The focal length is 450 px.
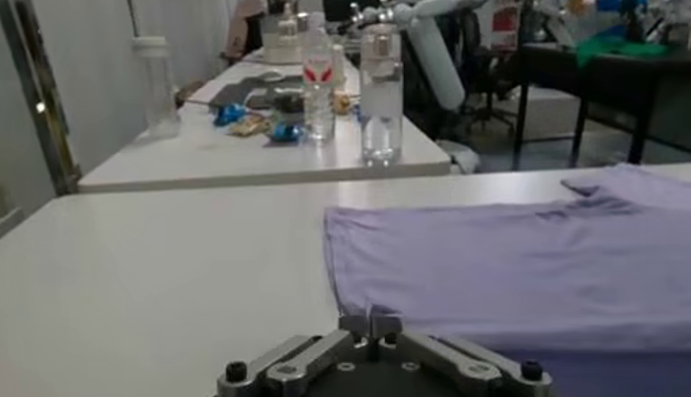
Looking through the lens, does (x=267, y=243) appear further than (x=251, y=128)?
No

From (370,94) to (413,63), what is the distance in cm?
170.1

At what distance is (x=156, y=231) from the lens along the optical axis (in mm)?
512

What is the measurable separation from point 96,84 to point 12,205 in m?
1.830

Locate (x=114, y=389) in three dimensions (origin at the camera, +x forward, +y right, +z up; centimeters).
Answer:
(29.3, -15.5, -12.8)

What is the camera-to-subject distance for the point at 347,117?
1.008 metres

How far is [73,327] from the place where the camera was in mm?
353

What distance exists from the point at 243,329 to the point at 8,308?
21.3 cm

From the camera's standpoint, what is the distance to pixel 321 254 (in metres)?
0.455

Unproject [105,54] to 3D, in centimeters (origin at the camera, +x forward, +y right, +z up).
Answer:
(237.6, -128.3, 76.4)

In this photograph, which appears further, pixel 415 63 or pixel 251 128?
pixel 415 63

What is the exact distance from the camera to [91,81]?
2238mm

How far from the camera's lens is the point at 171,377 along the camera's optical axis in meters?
0.302

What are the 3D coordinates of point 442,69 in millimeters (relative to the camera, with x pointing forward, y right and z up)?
(2188, 473, 626)

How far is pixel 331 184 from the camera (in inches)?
24.68

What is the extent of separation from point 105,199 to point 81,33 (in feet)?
6.582

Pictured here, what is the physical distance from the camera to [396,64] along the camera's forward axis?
2.198 ft

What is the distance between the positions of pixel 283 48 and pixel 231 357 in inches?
78.21

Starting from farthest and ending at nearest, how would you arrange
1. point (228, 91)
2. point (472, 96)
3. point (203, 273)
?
point (472, 96), point (228, 91), point (203, 273)

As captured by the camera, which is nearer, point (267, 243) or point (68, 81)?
point (267, 243)

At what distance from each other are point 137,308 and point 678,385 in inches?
15.27

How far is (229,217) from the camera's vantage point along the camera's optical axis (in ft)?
1.782

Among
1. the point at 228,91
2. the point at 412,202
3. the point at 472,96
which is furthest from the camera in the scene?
the point at 472,96
